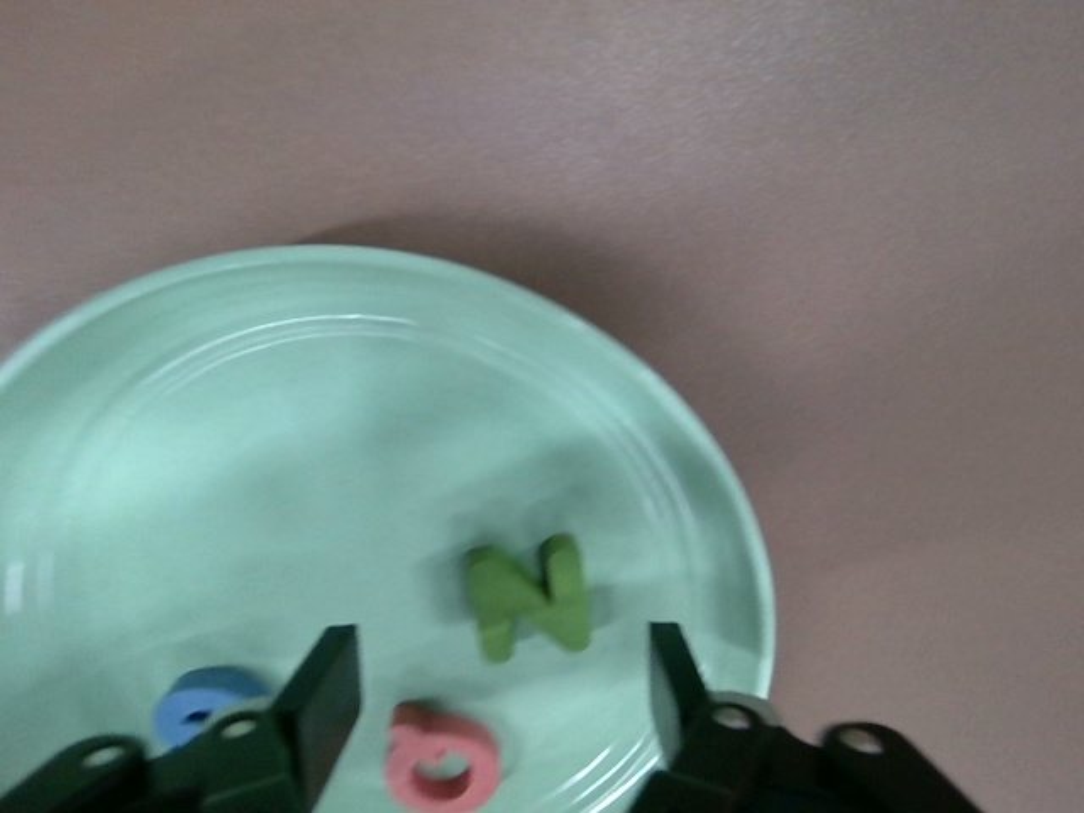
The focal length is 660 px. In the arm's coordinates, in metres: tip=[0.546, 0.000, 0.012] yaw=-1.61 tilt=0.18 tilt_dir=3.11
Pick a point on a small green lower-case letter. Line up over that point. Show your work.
Small green lower-case letter: pixel (502, 588)
Going straight down, the gripper lands at: (503, 631)
Offset right in the image ≈ 0.000 m
Offset up in the image ≈ 0.012 m
Image right, in the arm's axes = (cos(yaw), sin(yaw)) = (cos(-1.61), sin(-1.61)) = (-0.039, -0.999)
Image up, in the arm's axes = (-sin(yaw), cos(yaw)) = (0.999, -0.039)
Move = offset right · image right + offset up · image up = 0.000 · (-0.039, -0.999) + 0.012 · (0.999, -0.039) = (0.012, 0.000) m
Goal = tip + move = (0.546, 0.000) + (0.012, 0.000) = (0.558, 0.000) m
Distance to move = √(0.012² + 0.000²) = 0.012 m
Already lined up (within 0.02 m)? 0.012 < 0.02, so yes
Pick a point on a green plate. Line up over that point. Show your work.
Green plate: pixel (261, 447)
Going straight down, the gripper lands at: (503, 631)
Offset right in the image ≈ -0.059 m
Offset up in the image ≈ 0.050 m
Image right, in the arm's axes = (cos(yaw), sin(yaw)) = (cos(-1.61), sin(-1.61)) = (-0.039, -0.999)
Image up, in the arm's axes = (-sin(yaw), cos(yaw)) = (0.999, -0.039)
Move = offset right · image right + offset up · image up = -0.059 · (-0.039, -0.999) + 0.050 · (0.999, -0.039) = (0.052, 0.057) m
Goal = tip + move = (0.546, 0.000) + (0.052, 0.057) = (0.598, 0.057) m
Distance to move = √(0.052² + 0.057²) = 0.077 m
Already lined up (within 0.02 m)? 0.077 ≥ 0.02, so no
